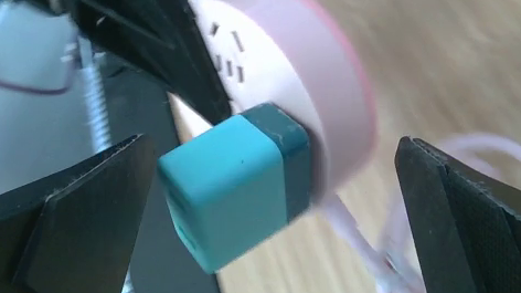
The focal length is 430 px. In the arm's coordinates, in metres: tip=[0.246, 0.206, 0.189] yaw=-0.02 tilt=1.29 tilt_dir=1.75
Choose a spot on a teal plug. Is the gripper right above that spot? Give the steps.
Teal plug: pixel (237, 182)
Where the gripper would land: (273, 149)
Error right in the image ≈ 0.003 m
Error up in the image ≈ -0.015 m
Image right, in the arm's axes = (cos(yaw), sin(yaw)) = (cos(-0.02), sin(-0.02)) = (1.000, -0.020)
Image up, in the arm's axes = (-sin(yaw), cos(yaw)) = (0.020, 1.000)
Move = error right × image right + error up × image up = 0.003 × (1.000, -0.020) + (-0.015) × (0.020, 1.000) = (0.003, -0.015) m
Target = tip + move = (0.246, 0.206) + (0.003, -0.015) = (0.249, 0.191) m
Length of the move = √(0.003² + (-0.015)²) = 0.015 m
Lined up (within 0.02 m)? 0.015 < 0.02, so yes
